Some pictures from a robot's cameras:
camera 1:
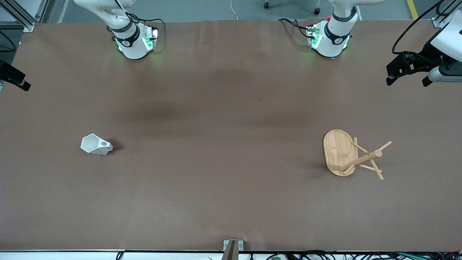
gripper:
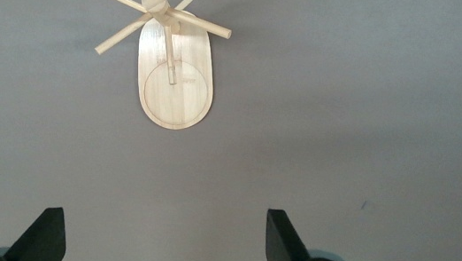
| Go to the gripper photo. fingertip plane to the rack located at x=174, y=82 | 0.310 m. |
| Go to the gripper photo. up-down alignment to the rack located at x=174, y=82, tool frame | Up 0.058 m. |
